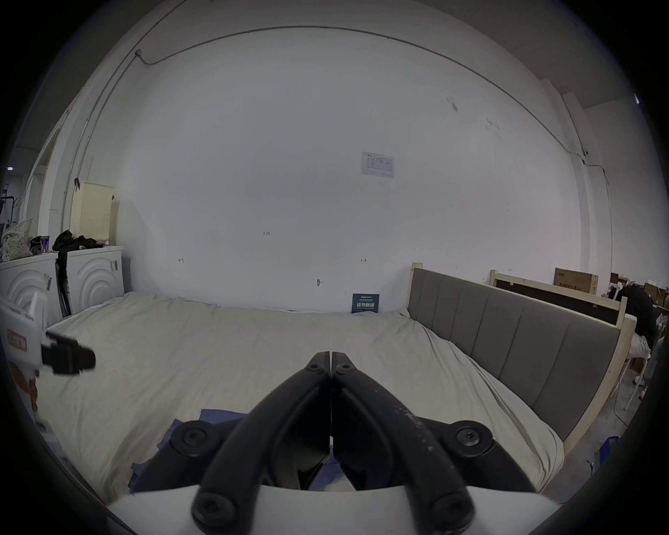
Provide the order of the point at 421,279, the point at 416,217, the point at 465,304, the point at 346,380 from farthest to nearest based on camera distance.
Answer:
the point at 416,217, the point at 421,279, the point at 465,304, the point at 346,380

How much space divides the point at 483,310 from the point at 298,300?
1.004m

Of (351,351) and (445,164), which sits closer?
(351,351)

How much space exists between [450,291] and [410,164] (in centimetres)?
92.3

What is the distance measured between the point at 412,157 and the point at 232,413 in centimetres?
161.4

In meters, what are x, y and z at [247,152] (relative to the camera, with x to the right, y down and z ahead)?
(-0.573, -0.764, 1.080)

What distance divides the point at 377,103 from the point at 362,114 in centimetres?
17.7

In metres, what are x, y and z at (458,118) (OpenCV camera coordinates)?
(1.083, -1.315, 1.173)

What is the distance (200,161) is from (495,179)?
94.11 inches

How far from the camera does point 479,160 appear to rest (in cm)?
123.1

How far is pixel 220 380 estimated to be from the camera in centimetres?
45.4

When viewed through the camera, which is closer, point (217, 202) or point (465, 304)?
point (465, 304)

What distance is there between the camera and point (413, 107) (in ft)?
3.728

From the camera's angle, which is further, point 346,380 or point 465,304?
point 465,304

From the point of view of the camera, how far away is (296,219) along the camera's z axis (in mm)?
1167

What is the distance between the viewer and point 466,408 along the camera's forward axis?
0.361m

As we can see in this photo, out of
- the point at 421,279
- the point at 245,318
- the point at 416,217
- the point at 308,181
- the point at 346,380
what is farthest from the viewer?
the point at 416,217

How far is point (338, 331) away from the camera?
89.4 centimetres

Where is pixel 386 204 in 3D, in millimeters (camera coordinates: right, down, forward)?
(335, -411, 1209)

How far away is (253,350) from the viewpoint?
25.81 inches

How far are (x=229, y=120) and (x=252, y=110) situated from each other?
0.608ft

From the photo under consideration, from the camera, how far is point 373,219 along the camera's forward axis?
1.211m

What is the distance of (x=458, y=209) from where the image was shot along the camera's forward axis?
1.260 meters
